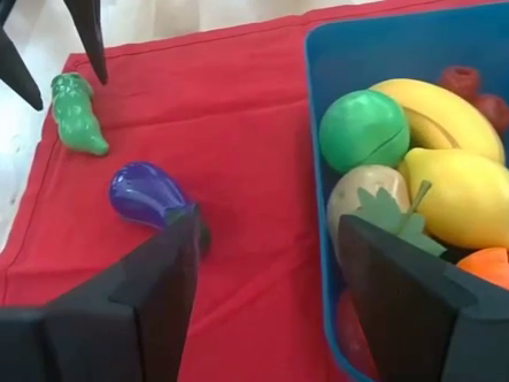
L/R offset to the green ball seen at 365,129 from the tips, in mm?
Around 57 mm to the right.
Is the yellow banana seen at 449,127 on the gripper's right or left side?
Right for the yellow banana seen at 449,127.
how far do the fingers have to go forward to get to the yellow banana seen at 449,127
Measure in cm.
The yellow banana seen at 449,127 is 10.0 cm ahead.
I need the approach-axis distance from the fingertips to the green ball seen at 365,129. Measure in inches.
3.7 in more.
